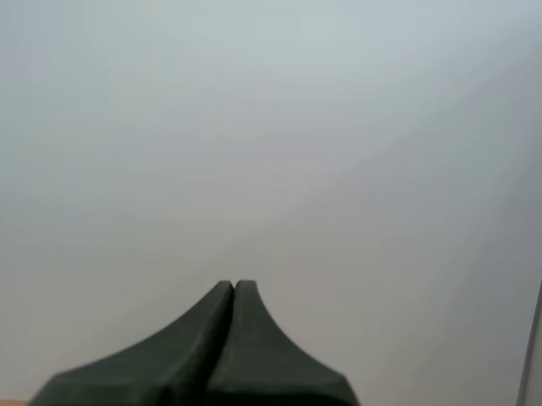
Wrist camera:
> Give me the depth of the point at 111,61. Tell me briefly.
I'd say 17.6 inches.
> Give me the depth of the point at 330,320. Tell me briefly.
Approximately 19.6 inches.
> Tell me how far into the scene the point at 488,294 sits, measured from the camera. Tell me briefly.
It's about 19.3 inches away.
> Depth to the point at 147,260, please. Tell me briefly.
About 19.2 inches.
